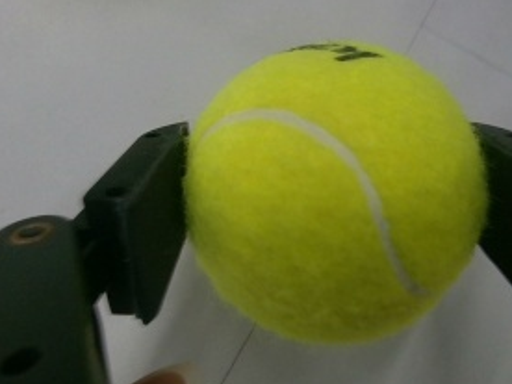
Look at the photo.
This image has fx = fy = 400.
Prompt: I need the width of the tennis ball at [334, 186].
Response: about 2.6 inches

Prompt: Depth of the tennis ball at [334, 186] from the viewer?
Response: about 3.0 inches

